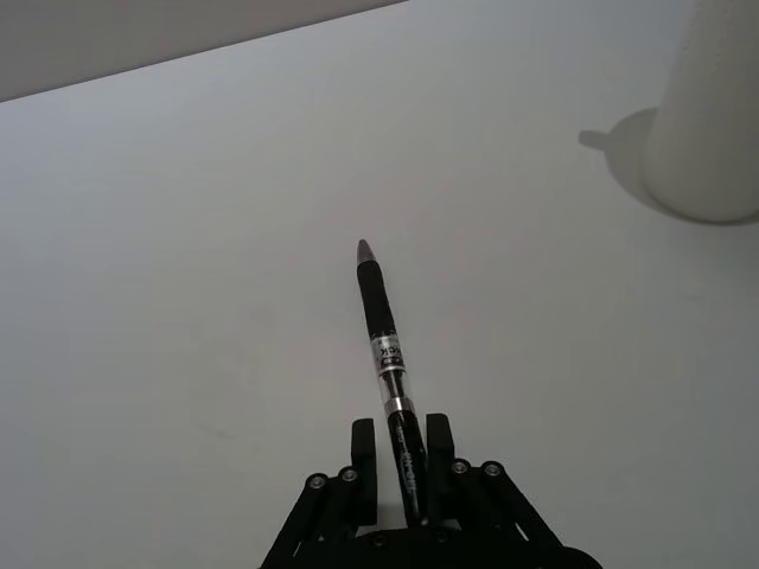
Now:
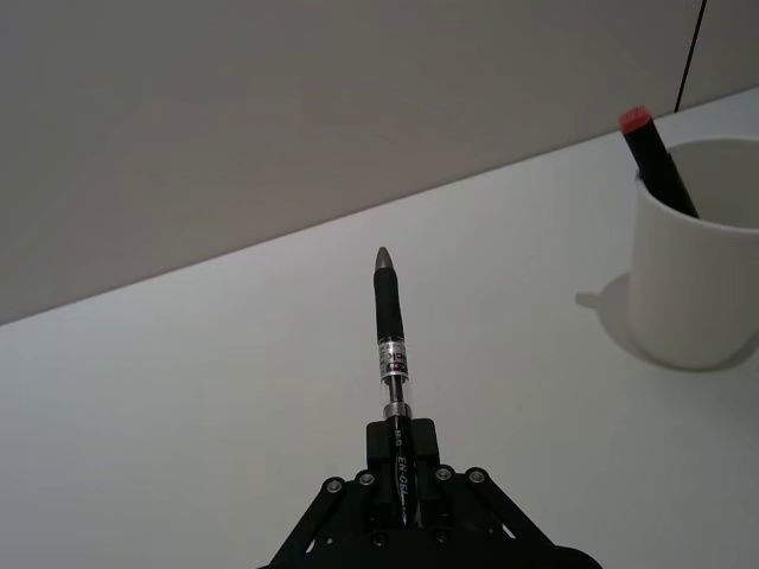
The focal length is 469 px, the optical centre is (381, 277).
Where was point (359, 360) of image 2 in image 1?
[308, 202]
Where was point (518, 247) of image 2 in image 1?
[512, 75]
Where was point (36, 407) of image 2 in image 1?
out of view
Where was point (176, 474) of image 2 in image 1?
[66, 334]
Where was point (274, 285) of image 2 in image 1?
[200, 108]
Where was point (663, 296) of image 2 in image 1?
[713, 120]
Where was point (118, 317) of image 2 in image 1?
out of view
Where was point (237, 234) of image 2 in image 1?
[150, 42]
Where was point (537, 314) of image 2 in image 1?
[533, 154]
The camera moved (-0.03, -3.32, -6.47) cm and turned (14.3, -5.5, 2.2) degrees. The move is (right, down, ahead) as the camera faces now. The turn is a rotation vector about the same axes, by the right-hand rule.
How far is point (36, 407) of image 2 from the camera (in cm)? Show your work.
Match in image 1: out of view, so can't triangulate
Estimated depth: about 32.4 cm
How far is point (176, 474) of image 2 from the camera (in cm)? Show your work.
Match in image 1: (66, 334)
Lens distortion: small
Without the rotation = (66, 334) rotated by (-14.3, 5.5, -2.2) degrees = (114, 464)
Shift in x = 114 - 176 = -62 px
Pixels from centre = 114 - 381 = -267 px
Depth = (focal length * move right - pixels from centre * move ahead) / shift = (469 * (-0.03) - (-267) * (-6.47)) / (-62) = (-14.07 - 1727.49) / (-62) = -1741.56 / (-62) = 28.1 cm
